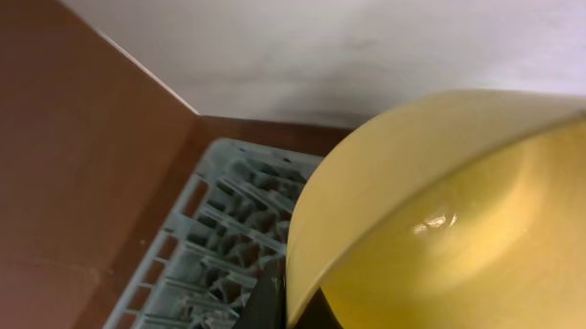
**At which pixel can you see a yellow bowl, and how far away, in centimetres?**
[445, 221], 14 centimeters

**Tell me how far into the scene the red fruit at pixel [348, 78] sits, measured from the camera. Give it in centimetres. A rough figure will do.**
No red fruit in view

